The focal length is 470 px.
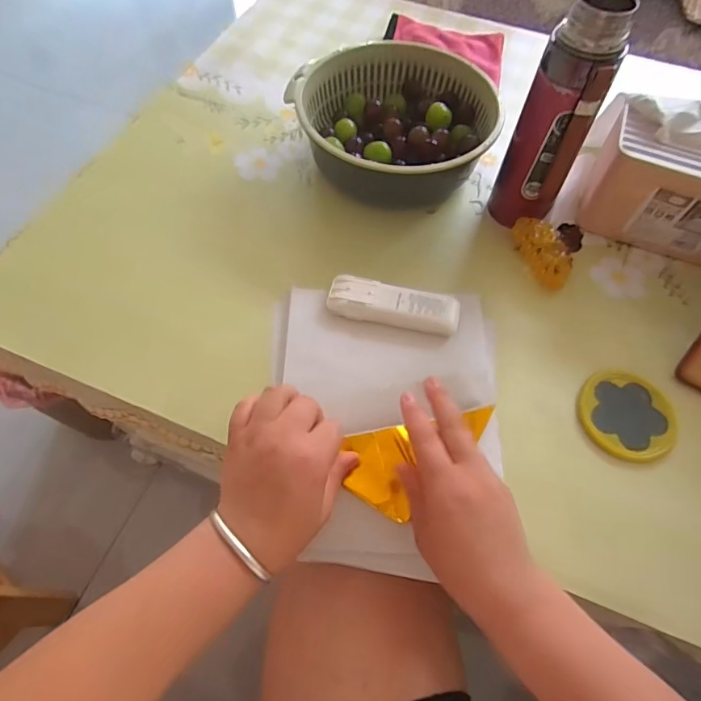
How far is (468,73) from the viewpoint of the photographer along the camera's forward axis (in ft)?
1.843

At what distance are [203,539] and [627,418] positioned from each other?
0.370 m

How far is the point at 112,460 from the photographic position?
0.984 meters

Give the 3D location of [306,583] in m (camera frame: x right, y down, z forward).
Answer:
(-0.037, 0.195, 0.396)

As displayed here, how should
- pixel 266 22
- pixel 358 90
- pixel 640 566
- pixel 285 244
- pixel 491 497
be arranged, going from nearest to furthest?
pixel 491 497, pixel 640 566, pixel 285 244, pixel 358 90, pixel 266 22

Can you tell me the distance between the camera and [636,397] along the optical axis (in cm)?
43.6

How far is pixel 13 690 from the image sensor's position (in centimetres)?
25.4

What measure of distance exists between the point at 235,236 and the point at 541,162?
0.329m

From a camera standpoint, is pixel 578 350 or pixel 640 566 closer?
pixel 640 566

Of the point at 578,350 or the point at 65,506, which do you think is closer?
the point at 578,350

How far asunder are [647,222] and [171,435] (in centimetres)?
53.3

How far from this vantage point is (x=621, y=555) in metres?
0.384

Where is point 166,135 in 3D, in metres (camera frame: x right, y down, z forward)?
(-0.231, -0.271, 0.596)

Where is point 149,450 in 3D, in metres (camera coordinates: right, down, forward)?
(-0.318, 0.158, 0.752)

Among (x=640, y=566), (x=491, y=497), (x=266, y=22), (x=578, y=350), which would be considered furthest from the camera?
(x=266, y=22)

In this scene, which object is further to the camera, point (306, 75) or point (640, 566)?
point (306, 75)

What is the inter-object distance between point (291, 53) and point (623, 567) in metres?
0.771

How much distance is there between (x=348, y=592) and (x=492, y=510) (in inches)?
5.86

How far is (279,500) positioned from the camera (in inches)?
12.05

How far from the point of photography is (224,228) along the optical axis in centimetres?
53.1

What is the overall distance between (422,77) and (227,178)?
10.76 inches

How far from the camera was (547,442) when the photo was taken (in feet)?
1.366

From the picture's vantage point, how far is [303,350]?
1.433ft
